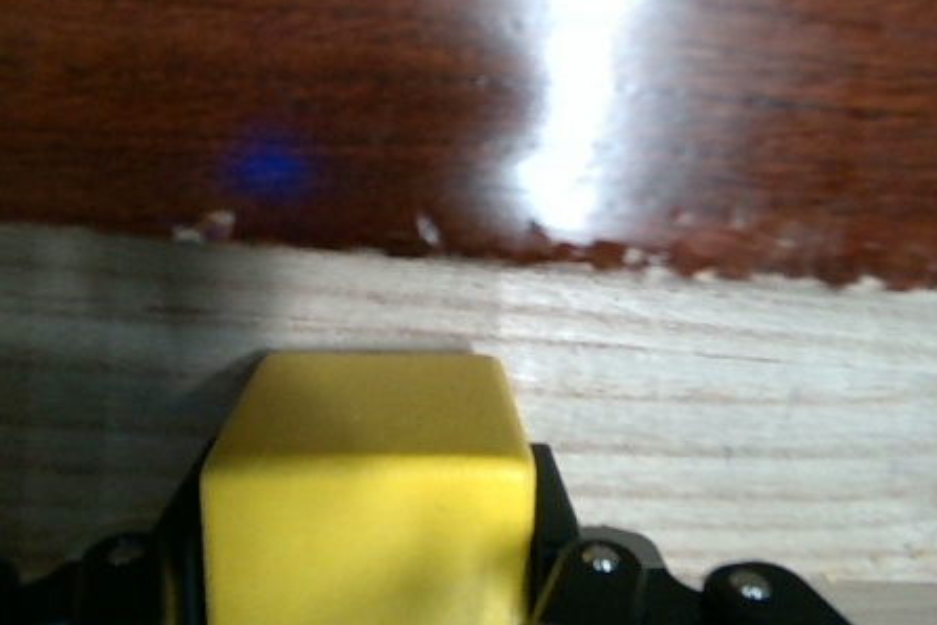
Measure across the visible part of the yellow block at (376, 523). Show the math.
Real span ≈ 4.8 cm
Edges: (204, 523), (531, 523)
Span in the image = 531 - 204 = 327 px
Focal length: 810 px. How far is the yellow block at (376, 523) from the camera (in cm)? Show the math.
Depth = focal length · real span / span in the image = 810 · 4.8 / 327 = 11.9 cm
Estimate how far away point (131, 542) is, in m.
0.12
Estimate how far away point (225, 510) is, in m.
0.12
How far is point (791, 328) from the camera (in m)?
0.19
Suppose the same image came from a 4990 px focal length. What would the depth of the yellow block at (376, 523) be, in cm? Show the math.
Depth = focal length · real span / span in the image = 4990 · 4.8 / 327 = 73.2 cm
